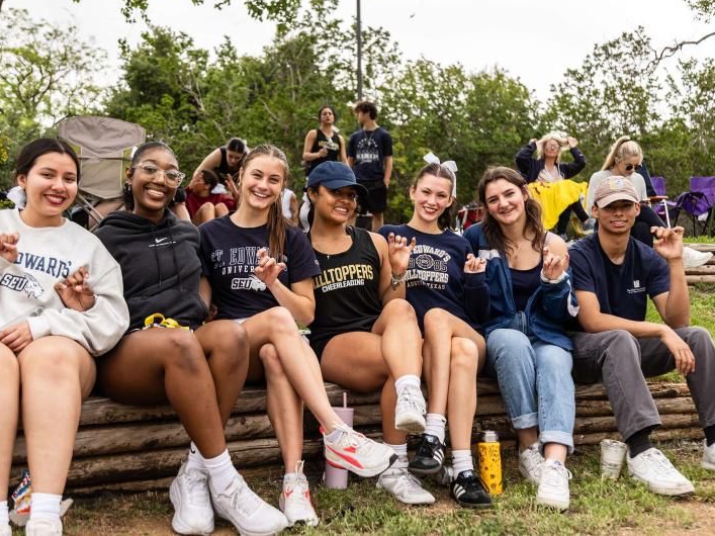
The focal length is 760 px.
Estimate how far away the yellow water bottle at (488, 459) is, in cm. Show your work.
Endpoints: (488, 430), (492, 496)
Real span ≈ 31.8 cm
Span in pixels = √((492 - 488)² + (496 - 430)²) = 66 px
Distance = focal length · real span / span in pixels = 760 · 31.8 / 66 = 366.2 cm
